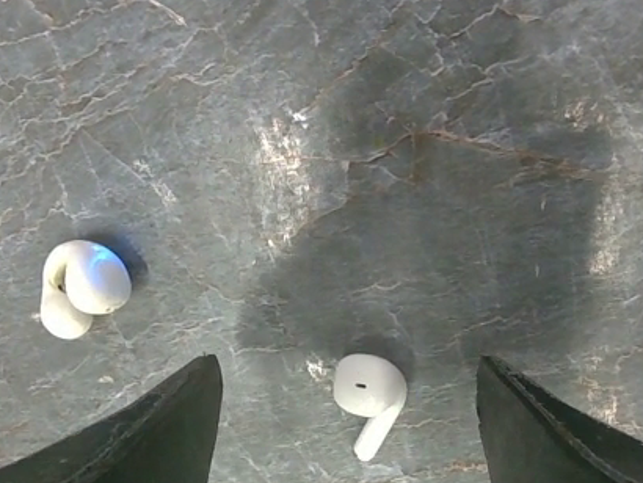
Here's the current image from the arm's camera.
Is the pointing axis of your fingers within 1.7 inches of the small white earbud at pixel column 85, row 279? Nope
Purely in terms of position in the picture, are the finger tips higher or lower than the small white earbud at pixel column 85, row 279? In the picture, the finger tips appear lower than the small white earbud at pixel column 85, row 279.
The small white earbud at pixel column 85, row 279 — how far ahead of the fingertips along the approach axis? The small white earbud at pixel column 85, row 279 is 0.7 inches ahead.
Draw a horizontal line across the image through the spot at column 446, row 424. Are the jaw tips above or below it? In the image, the jaw tips are above the spot at column 446, row 424.
